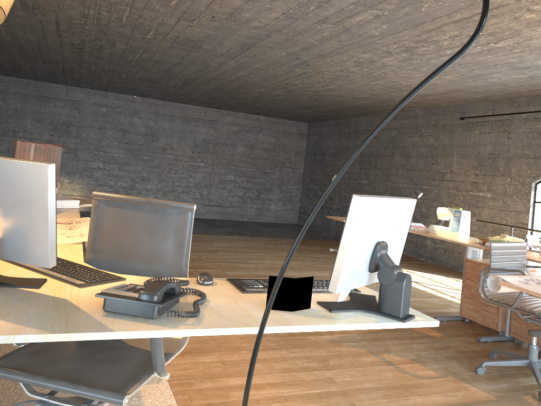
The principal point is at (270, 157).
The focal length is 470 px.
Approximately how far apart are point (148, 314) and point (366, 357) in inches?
90.8

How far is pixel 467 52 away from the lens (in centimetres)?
449

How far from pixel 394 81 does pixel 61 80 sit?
6.45m

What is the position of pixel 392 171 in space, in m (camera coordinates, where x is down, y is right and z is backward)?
(0.25, 2.25, -8.60)

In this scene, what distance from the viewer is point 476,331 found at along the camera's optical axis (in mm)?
3987

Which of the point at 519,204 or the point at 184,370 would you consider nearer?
the point at 184,370

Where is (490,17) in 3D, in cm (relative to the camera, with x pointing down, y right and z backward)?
(-107, 167, -355)

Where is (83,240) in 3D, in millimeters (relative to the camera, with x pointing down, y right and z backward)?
(392, -889, -2212)

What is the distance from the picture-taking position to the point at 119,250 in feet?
6.06

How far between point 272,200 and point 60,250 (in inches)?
381

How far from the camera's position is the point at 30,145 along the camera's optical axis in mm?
3873

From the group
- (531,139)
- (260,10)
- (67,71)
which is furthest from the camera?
(67,71)

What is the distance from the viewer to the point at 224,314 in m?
1.37

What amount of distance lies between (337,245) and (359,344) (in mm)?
4948

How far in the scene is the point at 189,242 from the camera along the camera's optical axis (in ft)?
5.86

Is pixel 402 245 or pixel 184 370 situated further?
pixel 184 370

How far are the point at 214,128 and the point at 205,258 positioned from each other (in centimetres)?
552

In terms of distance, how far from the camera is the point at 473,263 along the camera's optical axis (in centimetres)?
417

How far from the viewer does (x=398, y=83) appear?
621 centimetres

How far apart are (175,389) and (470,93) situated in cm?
550

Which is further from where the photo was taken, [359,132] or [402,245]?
[359,132]

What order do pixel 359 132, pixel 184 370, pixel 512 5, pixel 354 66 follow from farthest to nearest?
pixel 359 132 → pixel 354 66 → pixel 512 5 → pixel 184 370

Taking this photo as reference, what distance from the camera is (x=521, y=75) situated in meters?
5.13
